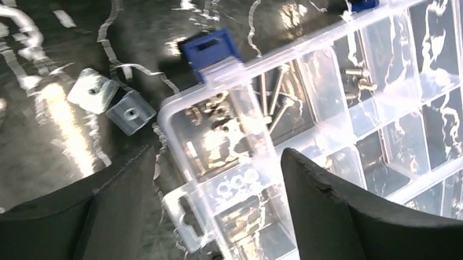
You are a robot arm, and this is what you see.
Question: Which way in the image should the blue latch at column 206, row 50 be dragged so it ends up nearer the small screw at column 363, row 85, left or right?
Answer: right

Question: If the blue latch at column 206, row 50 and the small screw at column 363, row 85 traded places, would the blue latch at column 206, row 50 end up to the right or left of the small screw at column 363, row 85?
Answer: right

